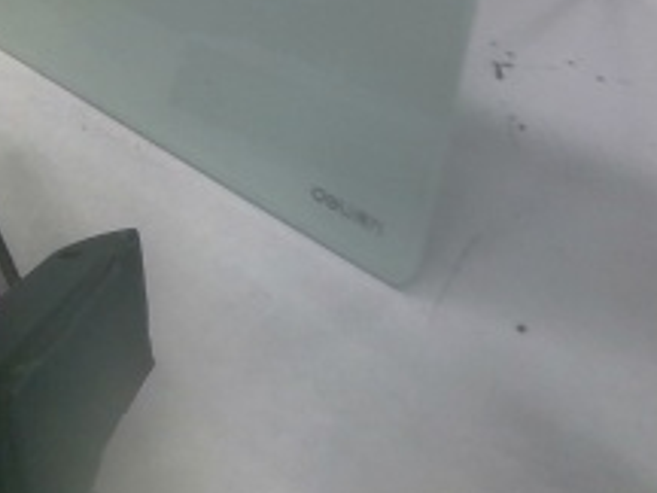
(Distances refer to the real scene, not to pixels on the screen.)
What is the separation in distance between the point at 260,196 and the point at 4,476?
0.402ft

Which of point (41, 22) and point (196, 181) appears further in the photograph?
point (41, 22)

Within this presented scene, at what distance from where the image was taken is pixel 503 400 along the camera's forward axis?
0.471ft

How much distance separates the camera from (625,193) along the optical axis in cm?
16.9

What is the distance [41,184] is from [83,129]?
23mm

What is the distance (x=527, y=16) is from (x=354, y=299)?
0.119 m

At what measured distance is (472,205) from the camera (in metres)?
0.174

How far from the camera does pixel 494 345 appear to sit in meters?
0.151

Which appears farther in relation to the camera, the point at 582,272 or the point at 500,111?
the point at 500,111

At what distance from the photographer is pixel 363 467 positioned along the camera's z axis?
14.0cm

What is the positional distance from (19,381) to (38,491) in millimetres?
12

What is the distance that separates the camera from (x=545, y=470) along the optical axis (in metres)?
0.134

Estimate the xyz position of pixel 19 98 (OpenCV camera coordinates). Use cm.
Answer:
(-10.5, -5.0, 22.7)

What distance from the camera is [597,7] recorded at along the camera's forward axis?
0.693 feet

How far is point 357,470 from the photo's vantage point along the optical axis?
140mm

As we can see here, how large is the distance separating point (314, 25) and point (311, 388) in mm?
80

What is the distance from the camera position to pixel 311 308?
164 mm

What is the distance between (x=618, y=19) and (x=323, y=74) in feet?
0.388

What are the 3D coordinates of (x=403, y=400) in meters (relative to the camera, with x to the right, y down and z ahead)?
(0.017, 0.034, 0.147)

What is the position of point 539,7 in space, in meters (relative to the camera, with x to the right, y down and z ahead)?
(0.071, -0.080, 0.216)

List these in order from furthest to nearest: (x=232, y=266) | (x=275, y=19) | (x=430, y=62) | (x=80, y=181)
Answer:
(x=80, y=181)
(x=232, y=266)
(x=275, y=19)
(x=430, y=62)

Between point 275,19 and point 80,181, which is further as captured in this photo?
point 80,181

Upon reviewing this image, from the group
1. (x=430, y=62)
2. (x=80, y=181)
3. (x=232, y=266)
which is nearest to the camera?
(x=430, y=62)
